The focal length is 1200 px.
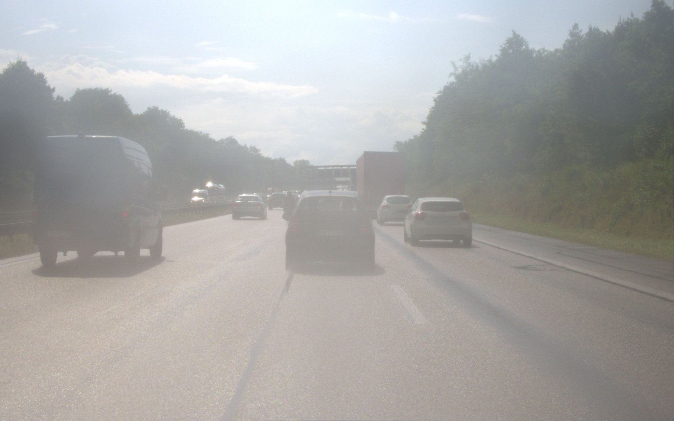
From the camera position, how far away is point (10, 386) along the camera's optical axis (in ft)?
30.5

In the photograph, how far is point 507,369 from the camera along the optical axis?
33.1 ft

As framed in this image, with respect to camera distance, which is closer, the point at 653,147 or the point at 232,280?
the point at 232,280

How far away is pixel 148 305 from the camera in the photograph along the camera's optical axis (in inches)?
622

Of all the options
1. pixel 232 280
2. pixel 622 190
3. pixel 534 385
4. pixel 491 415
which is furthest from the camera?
pixel 622 190

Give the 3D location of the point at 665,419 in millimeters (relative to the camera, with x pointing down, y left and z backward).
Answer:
(1423, -2223, -8075)

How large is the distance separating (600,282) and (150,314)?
8708 millimetres

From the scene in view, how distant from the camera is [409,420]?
311 inches

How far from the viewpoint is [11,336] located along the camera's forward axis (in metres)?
12.5

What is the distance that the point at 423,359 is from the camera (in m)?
10.8

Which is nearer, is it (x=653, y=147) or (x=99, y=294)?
(x=99, y=294)

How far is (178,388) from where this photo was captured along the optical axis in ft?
30.4

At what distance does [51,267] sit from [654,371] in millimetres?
15446

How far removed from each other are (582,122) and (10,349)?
68607 mm

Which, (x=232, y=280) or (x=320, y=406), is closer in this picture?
(x=320, y=406)

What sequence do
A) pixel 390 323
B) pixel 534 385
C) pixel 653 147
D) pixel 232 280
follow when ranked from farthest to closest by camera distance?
pixel 653 147 → pixel 232 280 → pixel 390 323 → pixel 534 385

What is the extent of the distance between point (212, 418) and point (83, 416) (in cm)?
89

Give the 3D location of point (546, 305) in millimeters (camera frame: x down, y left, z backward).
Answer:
(1330, -2852, -16198)

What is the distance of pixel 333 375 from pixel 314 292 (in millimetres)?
8191

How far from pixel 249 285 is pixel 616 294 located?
5.83 m

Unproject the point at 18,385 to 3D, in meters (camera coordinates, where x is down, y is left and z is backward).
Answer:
(1.40, 2.48, -9.44)

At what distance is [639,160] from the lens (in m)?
61.5

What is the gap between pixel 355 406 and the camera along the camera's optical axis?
8.56 m
